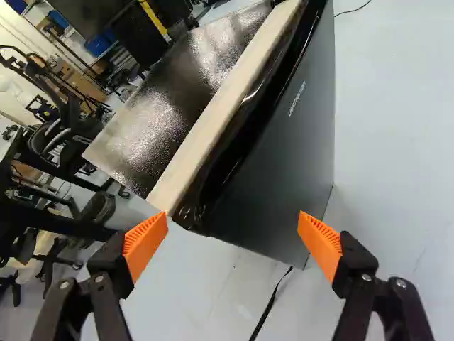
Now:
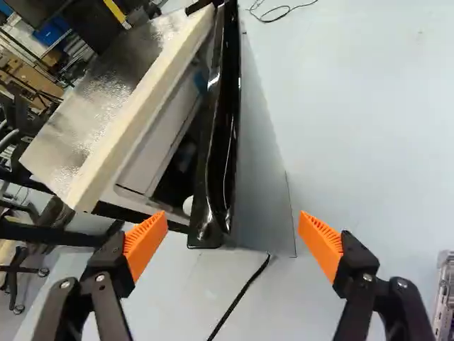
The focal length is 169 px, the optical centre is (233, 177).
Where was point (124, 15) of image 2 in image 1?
[165, 29]
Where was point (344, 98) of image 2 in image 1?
[402, 106]
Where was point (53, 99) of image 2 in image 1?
[98, 104]
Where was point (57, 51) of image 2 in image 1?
[104, 61]
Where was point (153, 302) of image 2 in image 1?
[182, 311]
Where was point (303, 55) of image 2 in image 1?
[351, 61]
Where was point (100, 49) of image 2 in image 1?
[142, 59]
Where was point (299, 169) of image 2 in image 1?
[349, 182]
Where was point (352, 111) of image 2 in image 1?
[413, 120]
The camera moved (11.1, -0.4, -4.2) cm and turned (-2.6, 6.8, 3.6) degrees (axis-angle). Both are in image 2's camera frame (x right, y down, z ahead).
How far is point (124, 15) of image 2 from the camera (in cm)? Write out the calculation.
In image 1: (165, 29)
Lens distortion: too large to triangulate
Estimated depth ≈ 330.0 cm
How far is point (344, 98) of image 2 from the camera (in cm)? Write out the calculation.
In image 1: (402, 106)
Lens distortion: too large to triangulate
Estimated depth ≈ 104.2 cm
